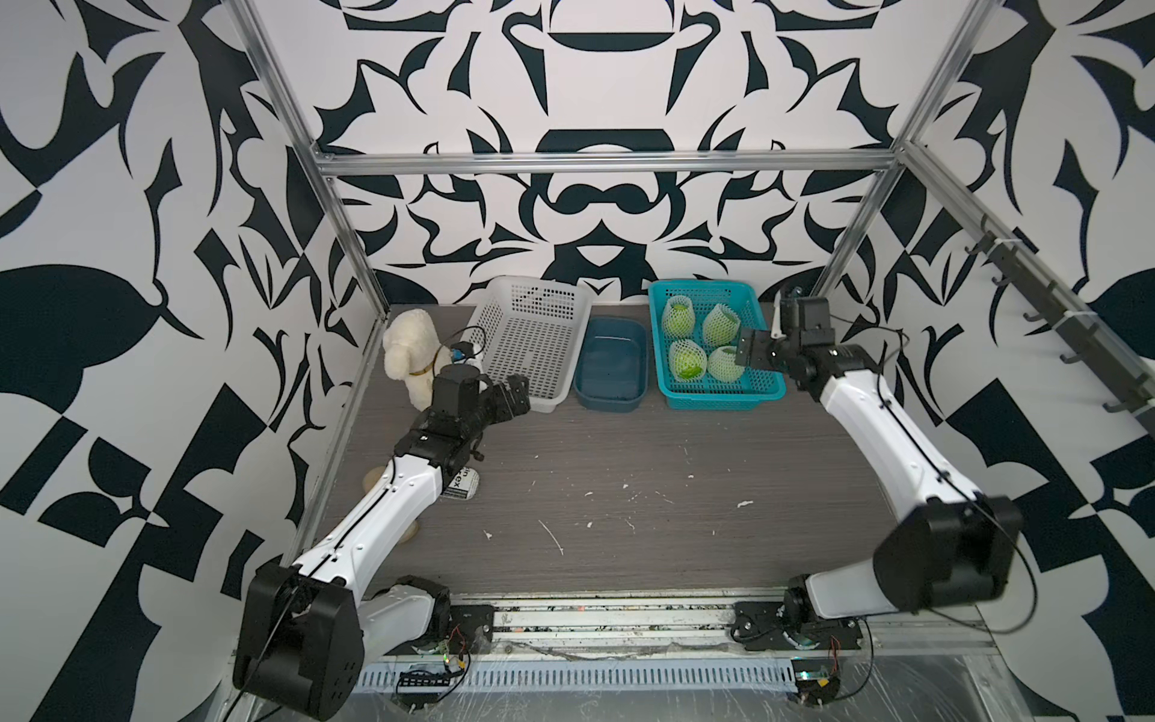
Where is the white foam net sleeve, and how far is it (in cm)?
(678, 315), 109.5 cm
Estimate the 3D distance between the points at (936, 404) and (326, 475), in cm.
123.8
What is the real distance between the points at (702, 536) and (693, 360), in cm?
36.8
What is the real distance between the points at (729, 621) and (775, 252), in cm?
83.9
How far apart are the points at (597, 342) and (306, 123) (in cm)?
76.0
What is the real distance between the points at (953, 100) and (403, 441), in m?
1.088
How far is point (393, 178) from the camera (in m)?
0.989
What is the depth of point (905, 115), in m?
0.888
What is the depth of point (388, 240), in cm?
111.3
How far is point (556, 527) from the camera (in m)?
0.869
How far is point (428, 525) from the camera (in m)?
0.870
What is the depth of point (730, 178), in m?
0.999
